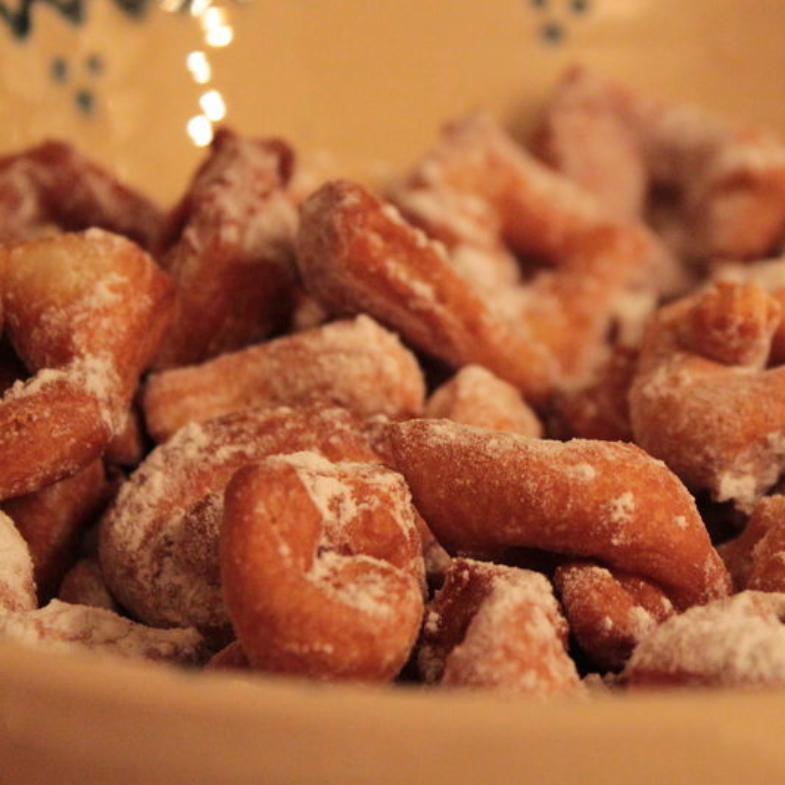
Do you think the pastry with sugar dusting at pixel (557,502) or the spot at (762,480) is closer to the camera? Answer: The pastry with sugar dusting at pixel (557,502)
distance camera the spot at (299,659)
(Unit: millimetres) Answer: About 264 millimetres
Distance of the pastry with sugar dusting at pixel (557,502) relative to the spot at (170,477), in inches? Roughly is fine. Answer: About 3 inches
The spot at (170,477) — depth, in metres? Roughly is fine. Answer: About 0.32 metres
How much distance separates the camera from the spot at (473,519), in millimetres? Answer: About 299 millimetres
